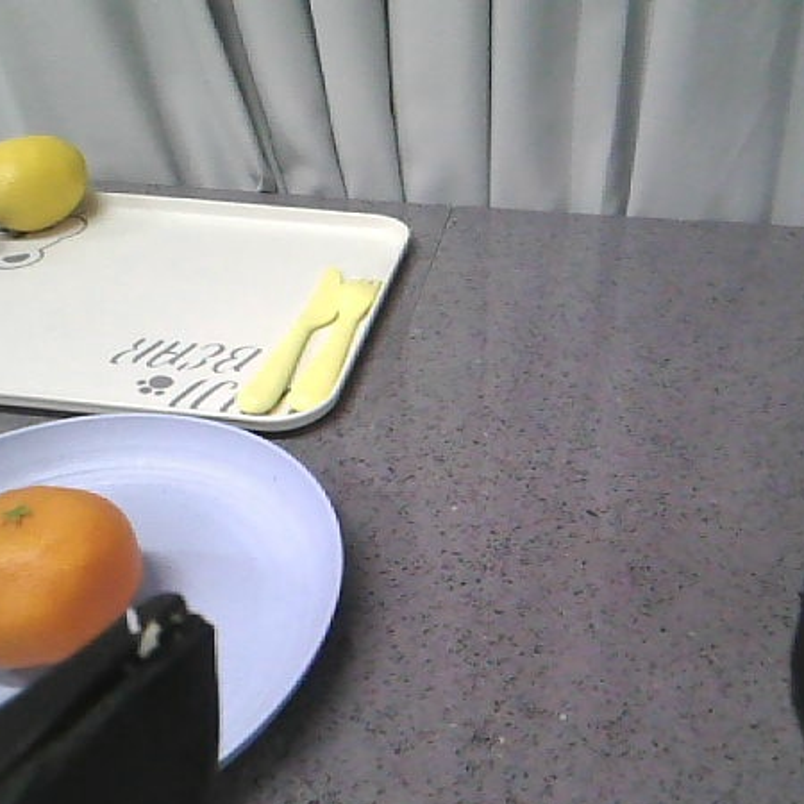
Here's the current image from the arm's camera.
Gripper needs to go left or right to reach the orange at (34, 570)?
left

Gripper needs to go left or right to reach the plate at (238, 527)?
left

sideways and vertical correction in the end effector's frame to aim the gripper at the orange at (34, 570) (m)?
left: 0.169, down: 0.100

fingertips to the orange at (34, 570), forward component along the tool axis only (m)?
0.187

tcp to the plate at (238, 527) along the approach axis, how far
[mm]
268

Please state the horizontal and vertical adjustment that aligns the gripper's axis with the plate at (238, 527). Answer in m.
left: 0.118, down: 0.126

